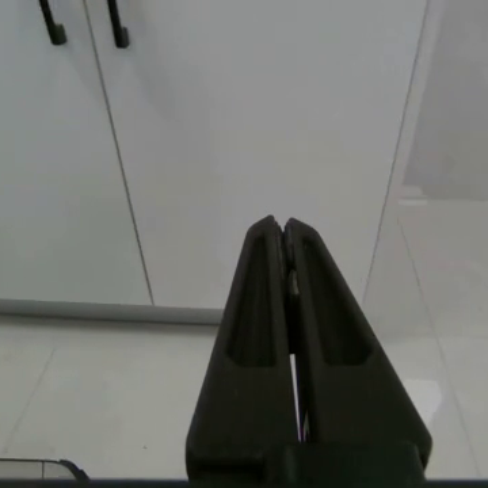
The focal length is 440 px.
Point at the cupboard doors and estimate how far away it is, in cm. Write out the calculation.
Position in the image: (227, 137)
Edges: (121, 153), (392, 153)
Span in pixels = 392 − 121 = 271 px
Real span ≈ 38.2 cm
Distance from the camera = focal length × real span / span in pixels = 440 × 38.2 / 271 = 62.0 cm
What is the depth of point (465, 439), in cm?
75.2
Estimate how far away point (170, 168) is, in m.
0.648
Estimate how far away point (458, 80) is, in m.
1.106
